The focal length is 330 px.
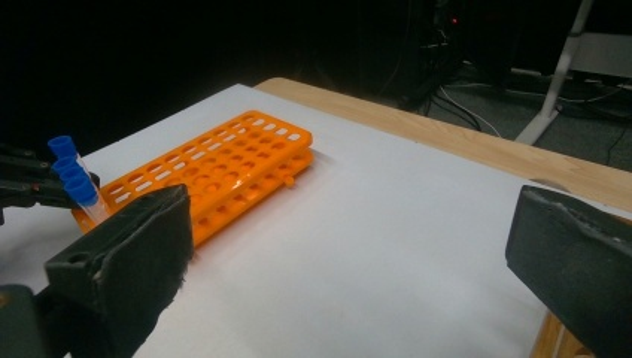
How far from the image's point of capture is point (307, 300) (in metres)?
0.270

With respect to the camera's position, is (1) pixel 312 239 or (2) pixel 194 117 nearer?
(1) pixel 312 239

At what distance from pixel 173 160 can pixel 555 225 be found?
379 millimetres

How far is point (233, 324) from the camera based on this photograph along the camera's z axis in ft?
0.855

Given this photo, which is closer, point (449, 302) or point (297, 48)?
point (449, 302)

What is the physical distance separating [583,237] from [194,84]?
1.303 meters

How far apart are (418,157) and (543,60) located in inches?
73.01

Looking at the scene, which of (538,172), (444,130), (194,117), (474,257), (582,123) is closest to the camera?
(474,257)

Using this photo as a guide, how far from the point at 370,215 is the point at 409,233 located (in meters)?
0.044

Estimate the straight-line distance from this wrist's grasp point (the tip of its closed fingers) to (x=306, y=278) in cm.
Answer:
19.2

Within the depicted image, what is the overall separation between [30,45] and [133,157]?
1.958 ft

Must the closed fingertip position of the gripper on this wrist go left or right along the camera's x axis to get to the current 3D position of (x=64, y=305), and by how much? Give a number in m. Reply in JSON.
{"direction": "left", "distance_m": 0.052}

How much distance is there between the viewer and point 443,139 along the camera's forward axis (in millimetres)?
458

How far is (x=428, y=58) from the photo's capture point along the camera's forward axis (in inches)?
67.20

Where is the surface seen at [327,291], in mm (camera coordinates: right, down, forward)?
(10, 96, 274)

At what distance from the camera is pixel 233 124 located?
42.9 cm

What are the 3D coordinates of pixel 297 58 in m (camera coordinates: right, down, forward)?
(-0.092, -0.616, 1.669)

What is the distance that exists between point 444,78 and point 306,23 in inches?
35.08

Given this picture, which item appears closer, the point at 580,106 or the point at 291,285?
the point at 291,285

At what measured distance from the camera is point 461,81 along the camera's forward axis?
1931 mm

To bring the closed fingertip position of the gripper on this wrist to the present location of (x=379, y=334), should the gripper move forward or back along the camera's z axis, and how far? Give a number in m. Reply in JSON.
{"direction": "forward", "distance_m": 0.128}

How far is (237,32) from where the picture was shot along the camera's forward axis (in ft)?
4.333

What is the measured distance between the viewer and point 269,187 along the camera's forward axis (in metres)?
0.359

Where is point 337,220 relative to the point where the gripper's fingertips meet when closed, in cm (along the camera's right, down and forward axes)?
(1.4, 3.6, 22.3)

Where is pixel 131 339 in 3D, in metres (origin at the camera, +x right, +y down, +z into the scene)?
(-0.036, 0.031, 0.063)

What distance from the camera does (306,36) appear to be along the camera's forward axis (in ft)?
5.201

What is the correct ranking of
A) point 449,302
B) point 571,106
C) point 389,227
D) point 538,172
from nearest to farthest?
point 449,302 → point 389,227 → point 538,172 → point 571,106
